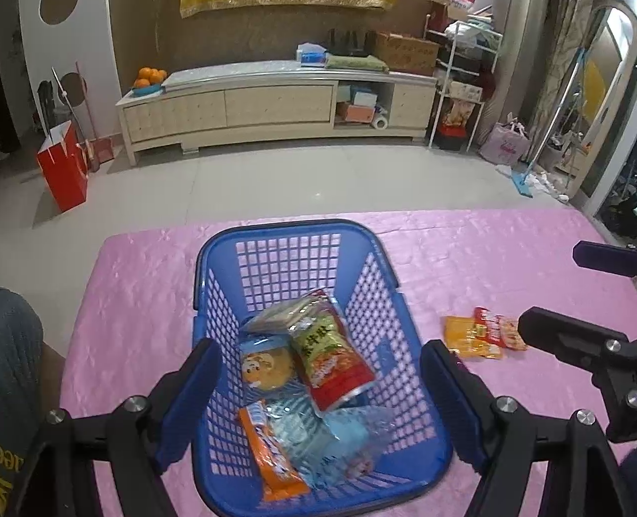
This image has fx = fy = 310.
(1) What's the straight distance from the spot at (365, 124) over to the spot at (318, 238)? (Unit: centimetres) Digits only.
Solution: 149.0
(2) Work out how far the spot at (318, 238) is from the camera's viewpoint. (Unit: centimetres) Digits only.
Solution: 31.5
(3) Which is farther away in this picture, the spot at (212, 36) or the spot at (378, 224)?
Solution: spot at (212, 36)
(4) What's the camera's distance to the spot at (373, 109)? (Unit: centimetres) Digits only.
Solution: 151.4
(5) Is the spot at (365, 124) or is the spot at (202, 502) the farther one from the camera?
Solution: spot at (365, 124)
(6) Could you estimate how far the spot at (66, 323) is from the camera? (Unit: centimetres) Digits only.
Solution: 80.9
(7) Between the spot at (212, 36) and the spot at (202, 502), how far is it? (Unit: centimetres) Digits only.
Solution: 190.3
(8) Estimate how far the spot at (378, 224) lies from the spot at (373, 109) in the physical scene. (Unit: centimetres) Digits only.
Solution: 127.1
